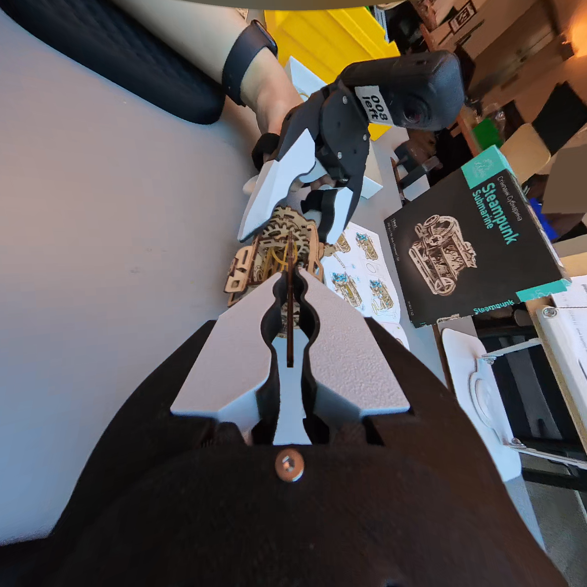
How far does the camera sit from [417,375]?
7.3 centimetres

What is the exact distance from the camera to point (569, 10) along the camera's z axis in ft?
12.54

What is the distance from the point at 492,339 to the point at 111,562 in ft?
4.84

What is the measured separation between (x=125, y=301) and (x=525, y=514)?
2.017ft

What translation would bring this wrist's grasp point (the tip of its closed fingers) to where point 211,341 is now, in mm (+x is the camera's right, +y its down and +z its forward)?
(-27, 30, -68)

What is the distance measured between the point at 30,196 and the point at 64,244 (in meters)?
0.04

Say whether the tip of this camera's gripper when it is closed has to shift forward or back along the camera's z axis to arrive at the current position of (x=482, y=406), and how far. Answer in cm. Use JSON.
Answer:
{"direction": "forward", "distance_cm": 24.4}

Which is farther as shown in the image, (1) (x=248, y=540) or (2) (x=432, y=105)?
(2) (x=432, y=105)

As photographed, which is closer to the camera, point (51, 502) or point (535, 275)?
point (51, 502)

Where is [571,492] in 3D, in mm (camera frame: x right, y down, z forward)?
(2898, 2072, 2569)

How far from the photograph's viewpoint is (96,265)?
6.76 inches

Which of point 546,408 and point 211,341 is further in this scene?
point 546,408

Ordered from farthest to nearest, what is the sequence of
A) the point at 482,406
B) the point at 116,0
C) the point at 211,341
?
the point at 482,406 → the point at 116,0 → the point at 211,341

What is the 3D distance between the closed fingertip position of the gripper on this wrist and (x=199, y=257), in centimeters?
10.6

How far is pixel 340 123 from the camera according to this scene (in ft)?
0.70

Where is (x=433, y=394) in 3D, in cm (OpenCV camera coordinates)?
(3.9, 2.8, 6.8)

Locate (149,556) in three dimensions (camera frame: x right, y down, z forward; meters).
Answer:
(-0.023, 0.042, 0.039)

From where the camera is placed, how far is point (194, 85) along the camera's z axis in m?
0.26

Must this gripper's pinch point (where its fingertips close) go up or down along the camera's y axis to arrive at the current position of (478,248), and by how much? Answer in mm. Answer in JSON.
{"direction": "up", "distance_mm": 44}

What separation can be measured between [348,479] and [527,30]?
7.04m

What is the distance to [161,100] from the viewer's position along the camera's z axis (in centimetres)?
24.3

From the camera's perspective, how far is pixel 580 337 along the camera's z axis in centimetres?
28.9

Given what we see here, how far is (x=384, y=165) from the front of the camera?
21.36 inches

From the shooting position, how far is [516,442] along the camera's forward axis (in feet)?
1.27

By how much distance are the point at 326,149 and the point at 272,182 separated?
6.6 cm

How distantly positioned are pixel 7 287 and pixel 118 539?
0.18 m

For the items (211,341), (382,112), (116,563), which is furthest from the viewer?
(382,112)
